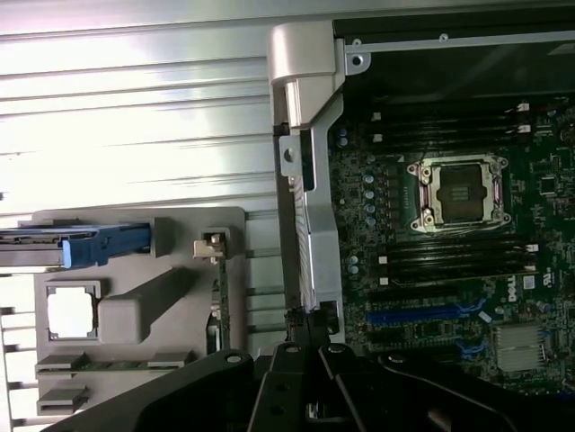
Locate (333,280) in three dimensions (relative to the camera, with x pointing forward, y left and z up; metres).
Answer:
(0.201, -0.027, -0.034)

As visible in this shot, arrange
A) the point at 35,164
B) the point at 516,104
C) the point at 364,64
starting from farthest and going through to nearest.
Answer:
the point at 35,164, the point at 516,104, the point at 364,64

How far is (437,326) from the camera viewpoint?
1.164 feet

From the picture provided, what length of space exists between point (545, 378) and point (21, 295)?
0.551 meters

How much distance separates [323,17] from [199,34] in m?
0.129

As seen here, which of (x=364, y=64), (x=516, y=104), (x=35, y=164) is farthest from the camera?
(x=35, y=164)

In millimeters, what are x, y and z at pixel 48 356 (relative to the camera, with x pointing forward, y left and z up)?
(354, 241, -138)

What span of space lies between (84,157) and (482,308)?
436mm

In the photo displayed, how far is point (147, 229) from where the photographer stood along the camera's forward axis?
0.320 m

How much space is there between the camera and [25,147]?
365 mm

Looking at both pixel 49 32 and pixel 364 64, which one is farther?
pixel 49 32

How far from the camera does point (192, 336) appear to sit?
14.38 inches

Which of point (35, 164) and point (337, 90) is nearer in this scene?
point (337, 90)

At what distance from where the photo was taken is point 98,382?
1.194 feet

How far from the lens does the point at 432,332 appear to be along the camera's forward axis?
35.5 cm

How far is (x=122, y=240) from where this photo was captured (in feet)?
0.879

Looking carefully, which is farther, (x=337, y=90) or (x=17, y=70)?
(x=17, y=70)

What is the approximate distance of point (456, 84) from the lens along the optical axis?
30.3 cm

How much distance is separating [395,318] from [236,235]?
7.06 inches

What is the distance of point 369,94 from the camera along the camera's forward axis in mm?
315

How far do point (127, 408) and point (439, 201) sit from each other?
33.2cm

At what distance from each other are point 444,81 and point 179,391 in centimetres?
31.0

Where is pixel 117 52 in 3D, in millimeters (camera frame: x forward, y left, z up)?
(360, 174, 172)
